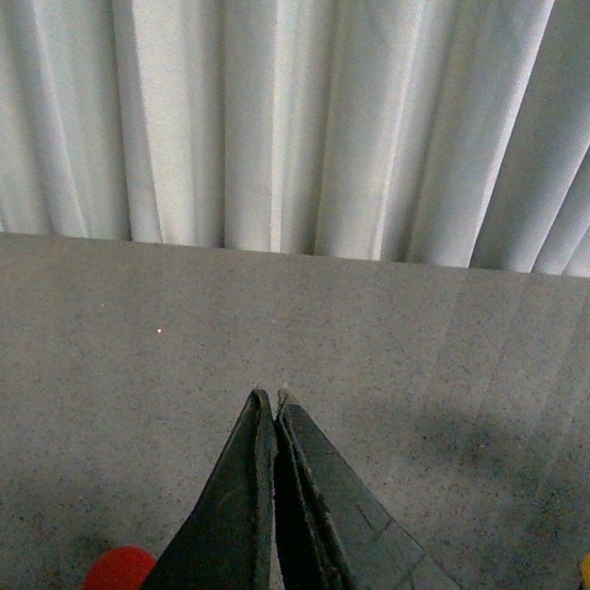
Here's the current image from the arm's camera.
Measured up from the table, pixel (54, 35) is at 10.7 inches.
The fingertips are 9.1 inches off the table.
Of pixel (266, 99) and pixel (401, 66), pixel (266, 99) is lower.
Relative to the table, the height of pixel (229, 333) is 0.0 inches.
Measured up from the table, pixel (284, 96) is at 8.3 inches.
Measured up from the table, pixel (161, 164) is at 5.0 inches.
